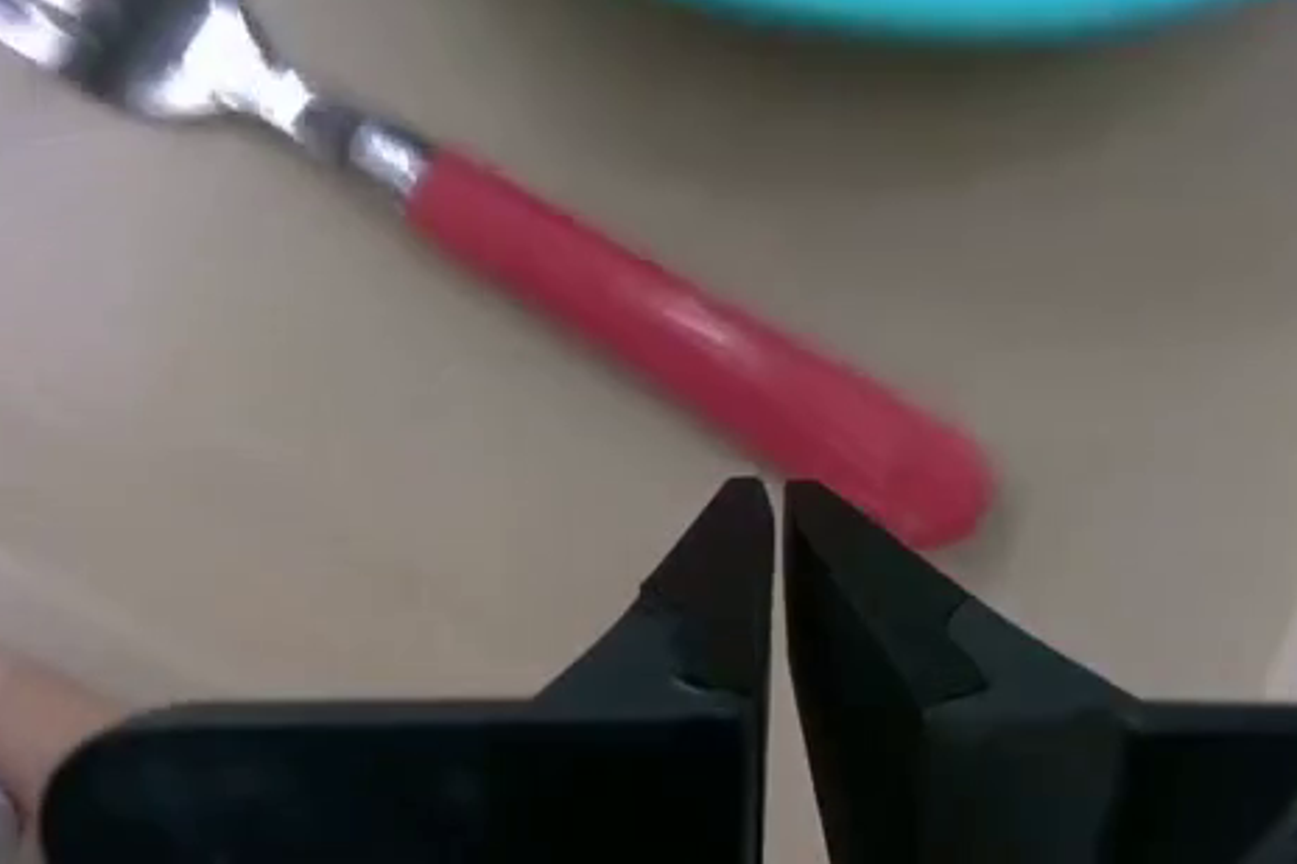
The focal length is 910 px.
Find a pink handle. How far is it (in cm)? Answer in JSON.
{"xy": [798, 406], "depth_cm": 13.9}
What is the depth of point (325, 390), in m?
0.138
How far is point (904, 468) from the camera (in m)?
0.140
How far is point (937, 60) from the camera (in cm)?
15.0
